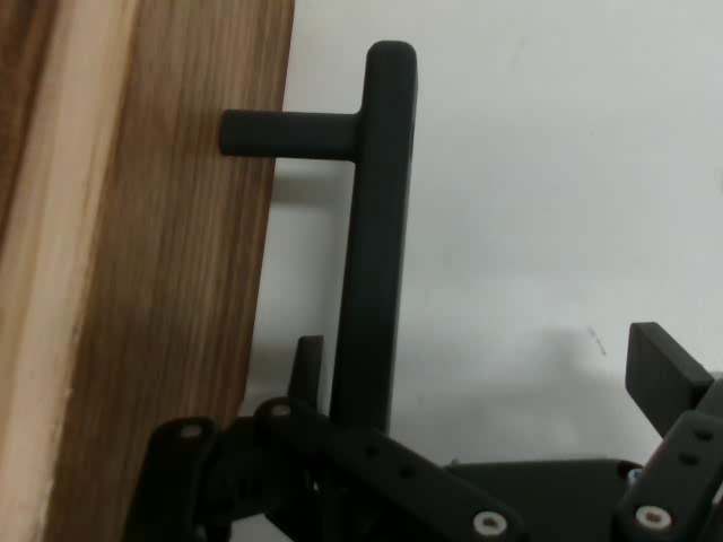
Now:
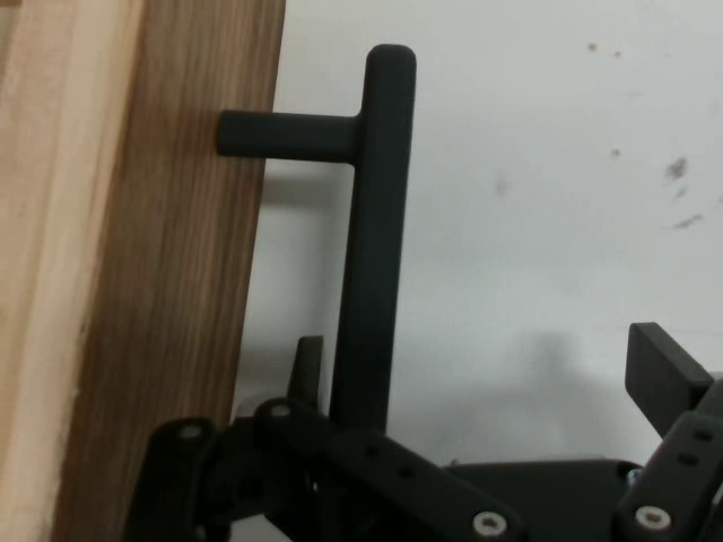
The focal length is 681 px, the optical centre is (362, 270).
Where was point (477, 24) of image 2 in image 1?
[690, 17]
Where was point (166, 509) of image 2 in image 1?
on the gripper
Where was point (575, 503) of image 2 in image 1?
on the gripper
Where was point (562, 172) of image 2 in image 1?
out of view
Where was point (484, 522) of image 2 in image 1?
on the gripper
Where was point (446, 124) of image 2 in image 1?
[666, 125]
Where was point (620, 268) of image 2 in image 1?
out of view
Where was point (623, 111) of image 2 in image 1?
out of view
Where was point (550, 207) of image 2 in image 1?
out of view
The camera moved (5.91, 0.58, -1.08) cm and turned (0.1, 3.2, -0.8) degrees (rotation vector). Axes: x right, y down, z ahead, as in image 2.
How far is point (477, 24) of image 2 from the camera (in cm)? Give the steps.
Same point in image 1: (690, 17)
Lens distortion: small
Corrected for the turn = (690, 17) rotated by (-0.1, -3.2, 0.8) degrees = (647, 29)
Shift in x = 647 - 477 = 170 px
Pixels from centre = 647 - 362 = 285 px
Depth = (focal length * move right - pixels from centre * move ahead) / shift = (681 * 5.91 - 285 * (-1.08)) / 170 = (4024.71 - (-307.8)) / 170 = 4332.51 / 170 = 25.5 cm
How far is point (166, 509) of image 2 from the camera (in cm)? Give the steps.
Same point in image 1: it moves with the camera, so can't triangulate
Estimated depth ≈ 10.6 cm
